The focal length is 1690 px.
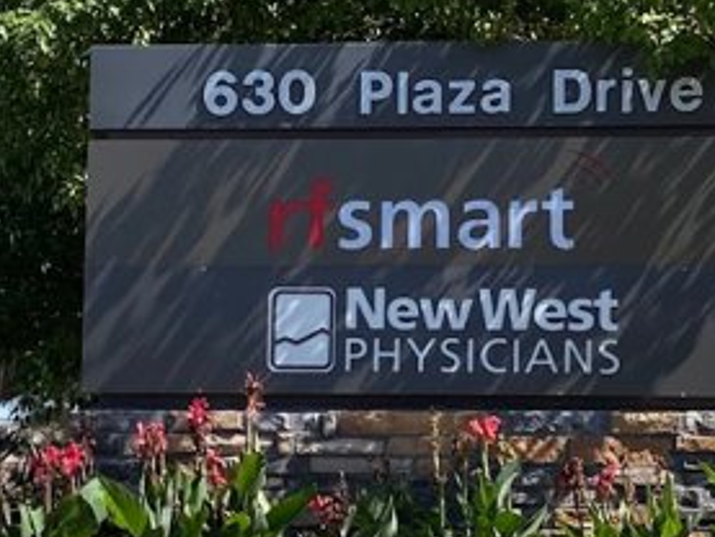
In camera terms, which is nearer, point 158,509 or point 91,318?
point 158,509

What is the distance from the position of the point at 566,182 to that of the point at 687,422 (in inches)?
54.1

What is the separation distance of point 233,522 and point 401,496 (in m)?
0.94

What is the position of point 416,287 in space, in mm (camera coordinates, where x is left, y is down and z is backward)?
(-307, 100, -8707)

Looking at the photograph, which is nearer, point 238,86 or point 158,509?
point 158,509

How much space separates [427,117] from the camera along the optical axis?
29.0 ft

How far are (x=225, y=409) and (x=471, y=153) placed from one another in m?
1.84

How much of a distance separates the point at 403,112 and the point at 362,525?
7.52 ft

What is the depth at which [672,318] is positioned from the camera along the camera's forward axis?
849 centimetres

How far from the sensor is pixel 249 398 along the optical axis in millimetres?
8418

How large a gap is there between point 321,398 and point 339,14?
3490 millimetres

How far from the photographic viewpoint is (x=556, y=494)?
8.27m

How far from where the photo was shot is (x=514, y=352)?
28.1 feet

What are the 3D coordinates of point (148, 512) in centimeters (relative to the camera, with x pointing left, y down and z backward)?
(91, 107, -746)

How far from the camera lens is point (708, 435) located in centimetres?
830

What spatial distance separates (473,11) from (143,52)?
2.62 metres

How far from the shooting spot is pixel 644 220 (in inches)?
337

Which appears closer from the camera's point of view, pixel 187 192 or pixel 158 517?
pixel 158 517

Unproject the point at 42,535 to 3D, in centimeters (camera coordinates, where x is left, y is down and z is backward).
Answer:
(138, 117, -748)

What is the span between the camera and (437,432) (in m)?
8.35

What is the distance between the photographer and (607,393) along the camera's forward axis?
334 inches
